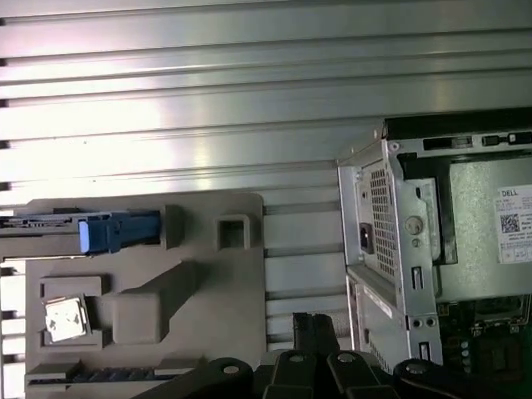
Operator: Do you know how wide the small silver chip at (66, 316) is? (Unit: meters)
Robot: 0.036 m.
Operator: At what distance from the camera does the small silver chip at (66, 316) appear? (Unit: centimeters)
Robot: 34.3 cm.
